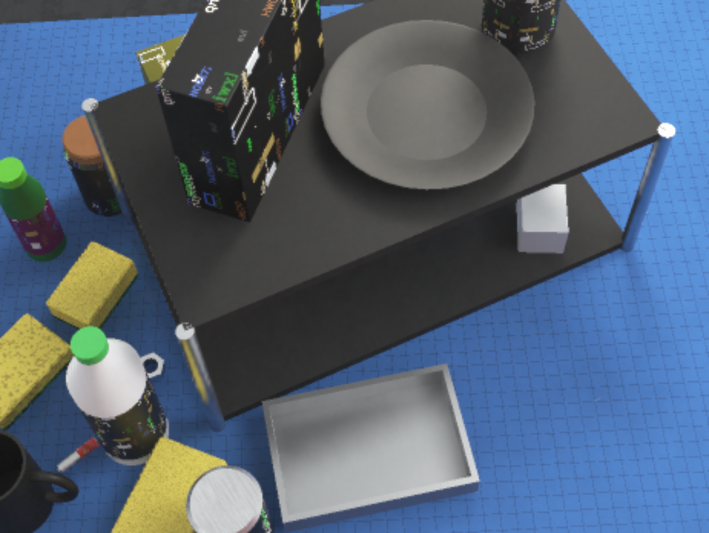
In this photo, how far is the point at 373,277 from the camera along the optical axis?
3.911 ft

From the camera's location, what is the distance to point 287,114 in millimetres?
1010

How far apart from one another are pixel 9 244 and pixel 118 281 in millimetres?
155

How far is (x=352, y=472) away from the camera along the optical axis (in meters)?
1.098

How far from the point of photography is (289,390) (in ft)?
3.736

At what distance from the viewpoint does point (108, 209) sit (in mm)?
1235

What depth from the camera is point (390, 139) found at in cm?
103.2

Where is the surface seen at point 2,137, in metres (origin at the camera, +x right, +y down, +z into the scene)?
(-0.419, -0.153, 1.313)

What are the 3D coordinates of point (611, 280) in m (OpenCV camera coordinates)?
(0.274, 0.014, 1.197)

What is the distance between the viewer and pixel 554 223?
3.828ft

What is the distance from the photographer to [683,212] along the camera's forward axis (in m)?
1.236

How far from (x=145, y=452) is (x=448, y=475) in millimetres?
295

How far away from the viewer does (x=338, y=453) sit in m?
1.108

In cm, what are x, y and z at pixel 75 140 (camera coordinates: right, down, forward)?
(-29.3, -13.2, 116.3)
